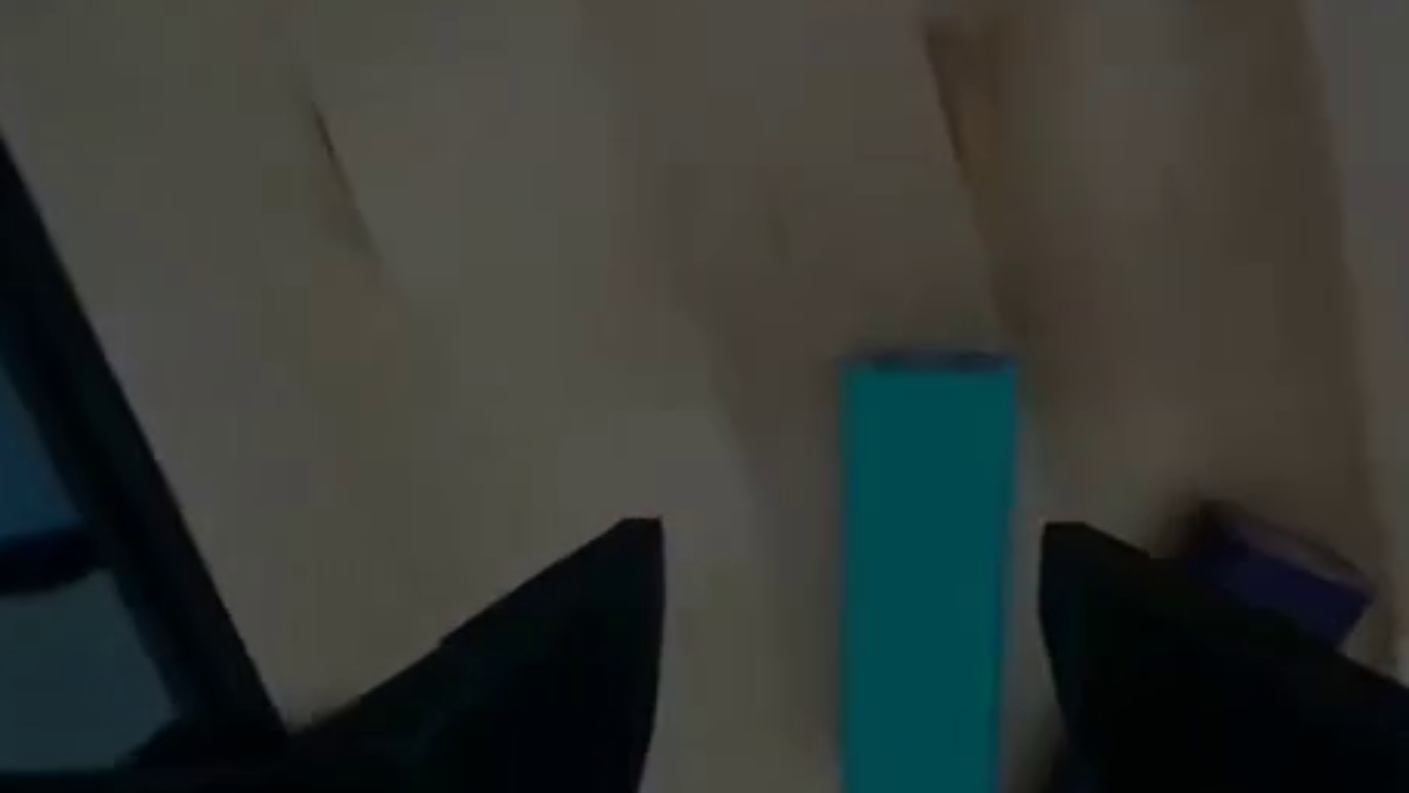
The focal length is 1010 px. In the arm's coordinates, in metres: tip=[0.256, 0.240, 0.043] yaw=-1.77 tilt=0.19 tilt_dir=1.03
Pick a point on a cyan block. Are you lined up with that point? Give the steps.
Cyan block: pixel (926, 584)
Where the gripper would land: (882, 434)
Offset right in the picture ≈ 0.008 m
Offset up in the picture ≈ -0.023 m
Picture right, in the arm's axes = (cos(yaw), sin(yaw)) = (cos(-1.77), sin(-1.77)) = (-0.198, -0.980)
Picture up, in the arm's axes = (-sin(yaw), cos(yaw)) = (0.980, -0.198)
Move = offset right · picture right + offset up · picture up = 0.008 · (-0.198, -0.980) + (-0.023) · (0.980, -0.198) = (-0.024, -0.003) m
Goal = tip + move = (0.256, 0.240) + (-0.024, -0.003) = (0.232, 0.237) m
Distance to move = √((-0.024)² + (-0.003)²) = 0.024 m
Lined up (within 0.02 m)? 0.024 ≥ 0.02, so no
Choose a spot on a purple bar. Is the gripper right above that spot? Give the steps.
Purple bar: pixel (1274, 575)
Where the gripper would land: (882, 434)
Offset right in the picture ≈ 0.057 m
Offset up in the picture ≈ -0.018 m
Picture right, in the arm's axes = (cos(yaw), sin(yaw)) = (cos(-1.77), sin(-1.77)) = (-0.198, -0.980)
Picture up, in the arm's axes = (-sin(yaw), cos(yaw)) = (0.980, -0.198)
Move = offset right · picture right + offset up · picture up = 0.057 · (-0.198, -0.980) + (-0.018) · (0.980, -0.198) = (-0.029, -0.052) m
Goal = tip + move = (0.256, 0.240) + (-0.029, -0.052) = (0.227, 0.188) m
Distance to move = √((-0.029)² + (-0.052)²) = 0.060 m
Lined up (within 0.02 m)? 0.060 ≥ 0.02, so no
